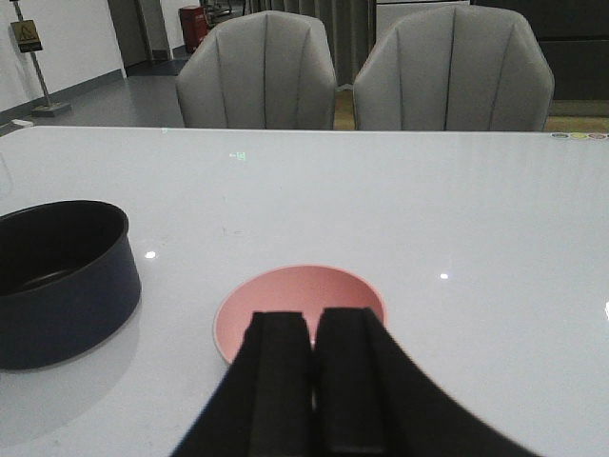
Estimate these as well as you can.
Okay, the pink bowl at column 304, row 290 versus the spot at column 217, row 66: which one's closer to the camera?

The pink bowl at column 304, row 290

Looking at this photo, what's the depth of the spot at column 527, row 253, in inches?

20.4 inches

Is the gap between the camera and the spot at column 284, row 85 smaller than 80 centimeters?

Nope

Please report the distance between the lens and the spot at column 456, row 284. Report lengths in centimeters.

48.2 centimeters

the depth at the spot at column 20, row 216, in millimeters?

495 millimeters

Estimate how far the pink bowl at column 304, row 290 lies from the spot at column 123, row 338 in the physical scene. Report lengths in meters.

0.180 meters

